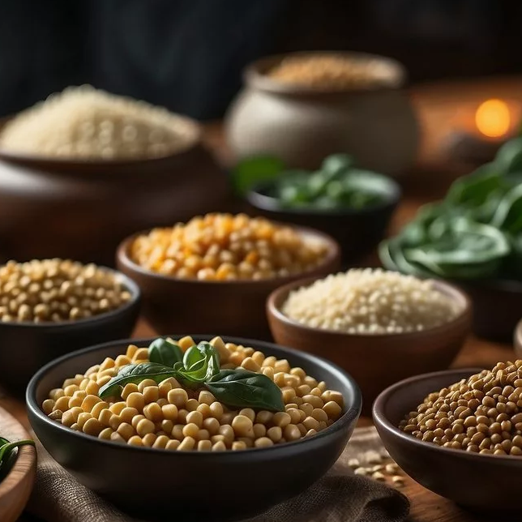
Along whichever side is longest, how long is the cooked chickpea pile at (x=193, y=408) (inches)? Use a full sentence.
The estimated length of the cooked chickpea pile at (x=193, y=408) is 6.2 inches.
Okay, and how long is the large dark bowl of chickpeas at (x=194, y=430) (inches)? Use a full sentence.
The true length of the large dark bowl of chickpeas at (x=194, y=430), not its pixel size, is 6.5 inches.
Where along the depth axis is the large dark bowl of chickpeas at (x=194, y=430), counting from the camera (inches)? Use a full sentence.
Relative to the camera, the large dark bowl of chickpeas at (x=194, y=430) sits at a depth of 37.8 inches.
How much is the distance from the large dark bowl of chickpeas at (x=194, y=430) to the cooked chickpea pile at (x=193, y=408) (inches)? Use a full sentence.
A straight line from the large dark bowl of chickpeas at (x=194, y=430) to the cooked chickpea pile at (x=193, y=408) would be 1.1 inches long.
